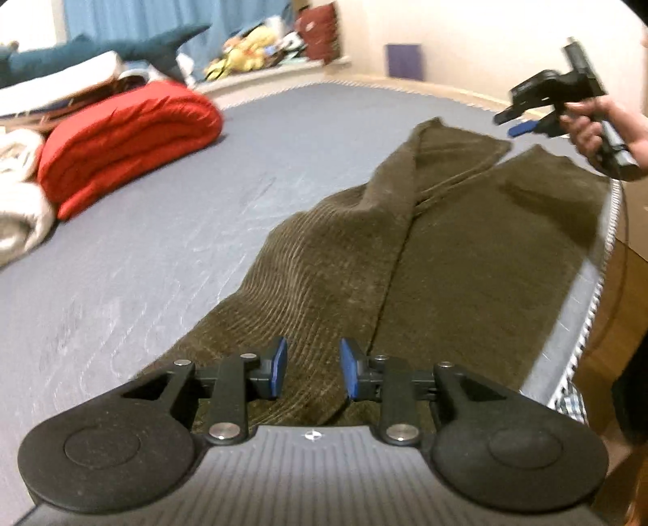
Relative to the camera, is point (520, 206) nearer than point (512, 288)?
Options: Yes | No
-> No
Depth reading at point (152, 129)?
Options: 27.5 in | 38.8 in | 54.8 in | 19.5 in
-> 27.5 in
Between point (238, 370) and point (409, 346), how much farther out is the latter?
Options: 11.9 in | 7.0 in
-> 7.0 in
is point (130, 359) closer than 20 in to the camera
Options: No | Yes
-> Yes
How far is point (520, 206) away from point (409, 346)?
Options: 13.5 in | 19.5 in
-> 13.5 in
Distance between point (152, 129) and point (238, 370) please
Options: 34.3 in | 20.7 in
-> 34.3 in
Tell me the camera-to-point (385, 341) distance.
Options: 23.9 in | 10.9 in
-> 10.9 in
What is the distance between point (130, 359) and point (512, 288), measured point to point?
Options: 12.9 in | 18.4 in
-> 18.4 in
